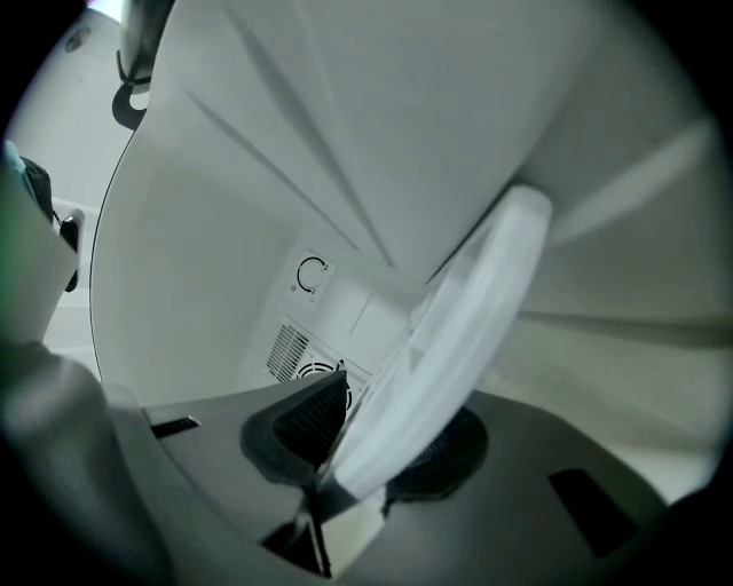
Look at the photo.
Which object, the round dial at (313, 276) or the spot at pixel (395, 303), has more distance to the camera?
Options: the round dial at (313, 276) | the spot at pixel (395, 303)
the round dial at (313, 276)
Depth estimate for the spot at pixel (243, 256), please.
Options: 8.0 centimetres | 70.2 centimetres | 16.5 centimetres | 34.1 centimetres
16.5 centimetres
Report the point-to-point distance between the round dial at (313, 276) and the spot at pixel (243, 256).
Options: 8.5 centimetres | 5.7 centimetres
8.5 centimetres
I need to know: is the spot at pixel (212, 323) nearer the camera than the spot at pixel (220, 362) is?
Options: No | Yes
Yes
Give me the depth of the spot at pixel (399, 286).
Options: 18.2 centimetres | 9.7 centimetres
18.2 centimetres
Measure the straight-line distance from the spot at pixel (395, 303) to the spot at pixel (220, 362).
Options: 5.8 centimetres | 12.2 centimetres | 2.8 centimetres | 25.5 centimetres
25.5 centimetres
